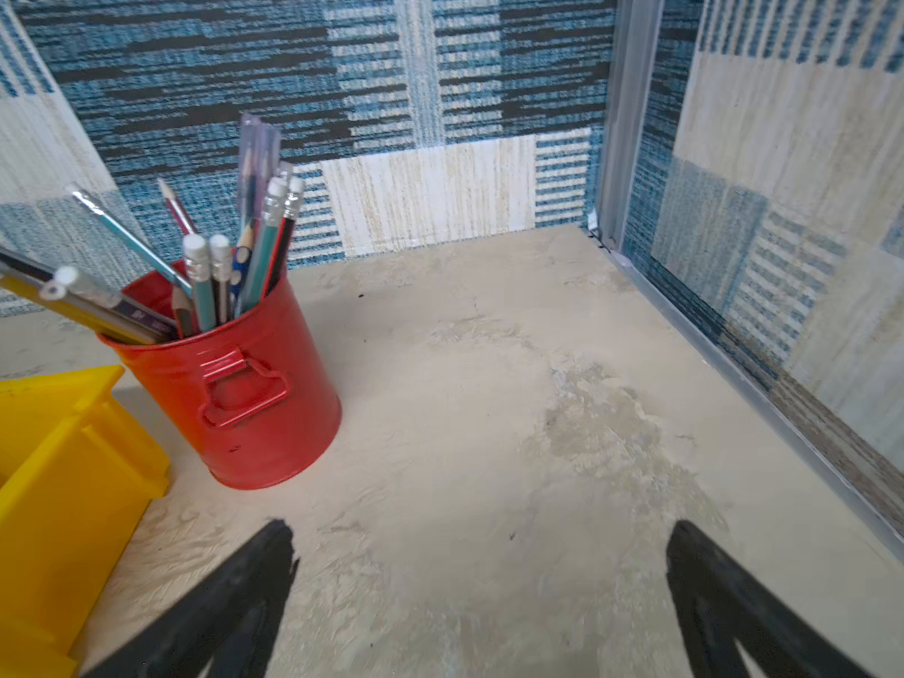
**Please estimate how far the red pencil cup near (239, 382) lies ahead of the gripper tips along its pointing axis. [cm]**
10.5 cm

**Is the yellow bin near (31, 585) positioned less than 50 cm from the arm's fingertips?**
yes

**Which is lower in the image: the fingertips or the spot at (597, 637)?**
the spot at (597, 637)

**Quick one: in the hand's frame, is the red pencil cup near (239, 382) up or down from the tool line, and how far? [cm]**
down 2.2 cm

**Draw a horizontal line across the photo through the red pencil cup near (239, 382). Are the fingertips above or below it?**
below

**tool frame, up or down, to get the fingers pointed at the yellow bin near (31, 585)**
down

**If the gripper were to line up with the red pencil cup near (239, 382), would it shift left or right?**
left

